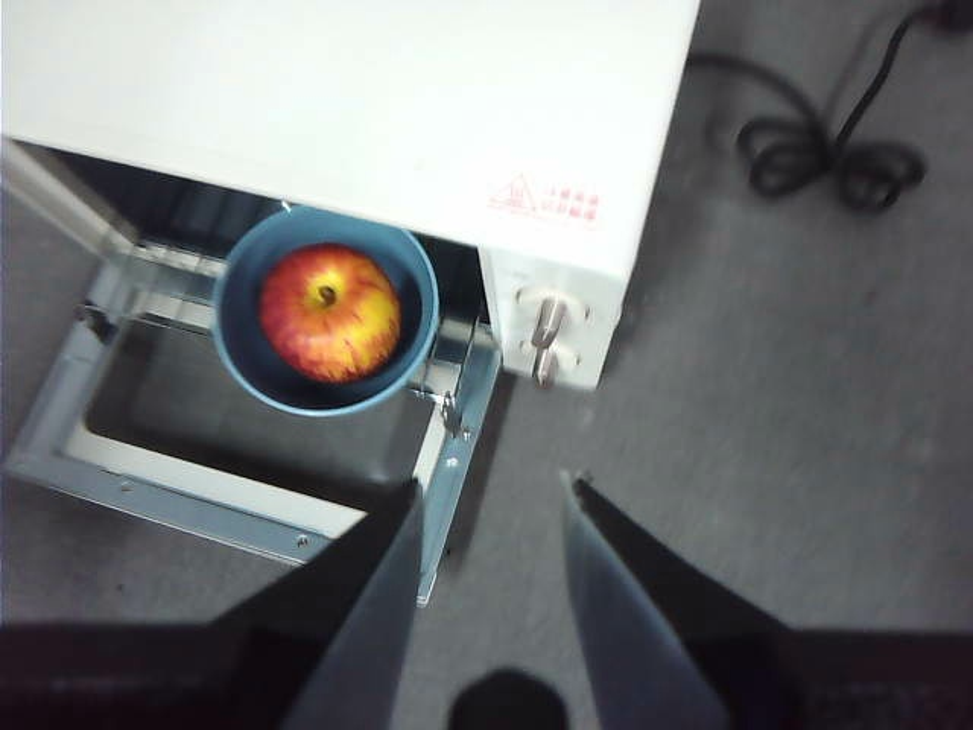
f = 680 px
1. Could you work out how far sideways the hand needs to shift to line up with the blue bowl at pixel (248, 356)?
Left: 13.3 cm
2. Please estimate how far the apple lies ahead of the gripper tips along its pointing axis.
Around 22.7 cm
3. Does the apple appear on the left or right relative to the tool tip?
Left
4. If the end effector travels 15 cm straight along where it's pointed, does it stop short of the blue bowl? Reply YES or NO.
YES
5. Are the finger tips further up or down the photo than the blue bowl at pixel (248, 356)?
Down
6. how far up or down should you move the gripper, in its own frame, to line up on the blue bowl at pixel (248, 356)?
Down: 5.7 cm
